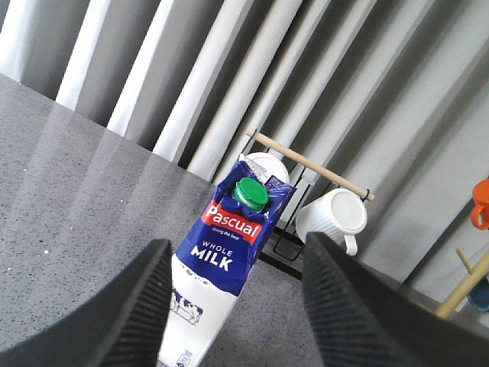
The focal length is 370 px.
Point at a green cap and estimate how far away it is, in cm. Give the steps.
Pixel: (250, 191)
Opposite edges: (237, 183), (266, 203)
Span in pixels = √((266 - 237)² + (203 - 183)²) = 35 px
True span ≈ 3.0 cm
Distance from the camera = focal length × true span / span in pixels = 370 × 3.0 / 35 = 31.7 cm
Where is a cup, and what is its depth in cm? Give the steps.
Pixel: (337, 214)
Opposite edges: (301, 208), (364, 226)
Span in pixels = √((364 - 301)² + (226 - 208)²) = 66 px
True span ≈ 10.9 cm
Distance from the camera = focal length × true span / span in pixels = 370 × 10.9 / 66 = 61.1 cm
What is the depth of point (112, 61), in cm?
78.3
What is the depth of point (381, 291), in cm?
8.2
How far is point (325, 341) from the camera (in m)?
0.097
